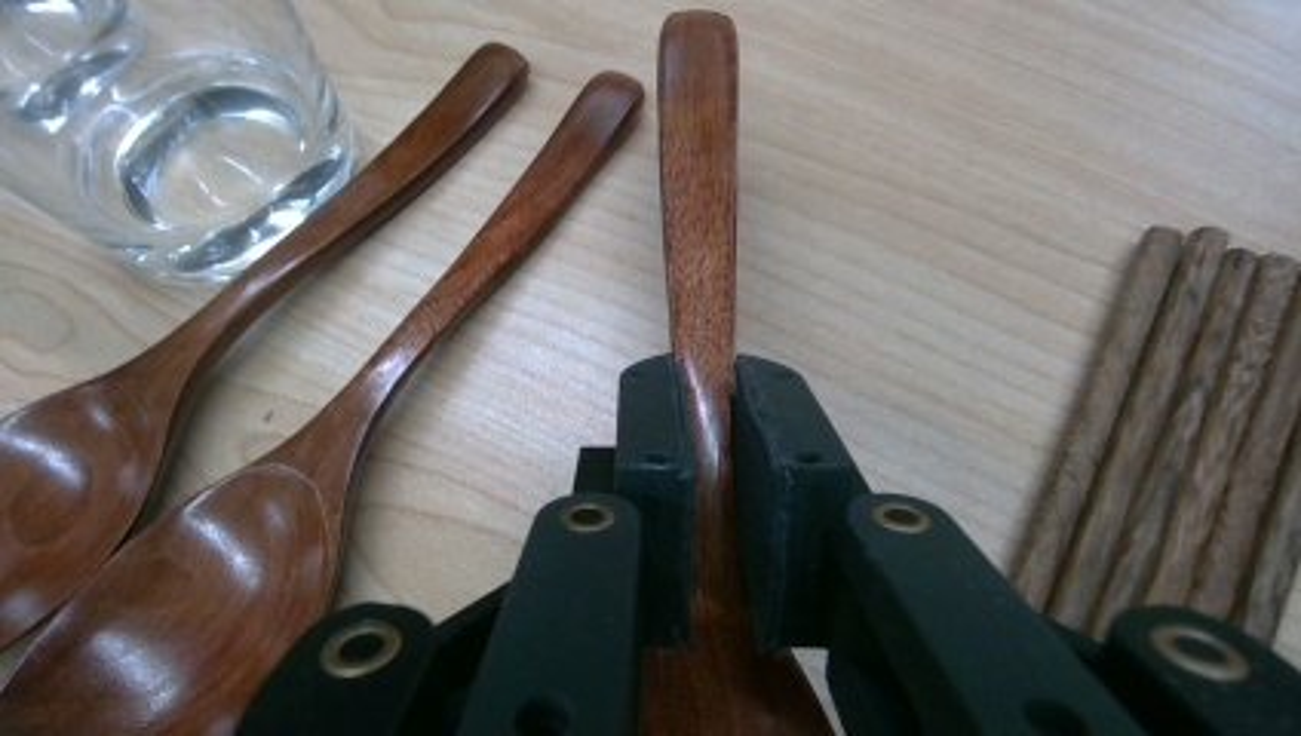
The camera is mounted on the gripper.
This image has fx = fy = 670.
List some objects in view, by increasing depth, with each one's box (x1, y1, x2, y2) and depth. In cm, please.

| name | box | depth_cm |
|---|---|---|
| brown wooden chopstick | [1233, 423, 1301, 641] | 11.6 |
| brown wooden chopstick | [1138, 255, 1301, 604] | 12.0 |
| brown wooden chopstick | [1187, 297, 1301, 616] | 12.2 |
| brown wooden chopstick | [1089, 248, 1258, 629] | 12.2 |
| brown wooden chopstick | [1046, 230, 1227, 626] | 12.8 |
| brown wooden chopstick | [1013, 227, 1181, 607] | 13.5 |
| clear drinking glass | [0, 0, 356, 282] | 16.3 |

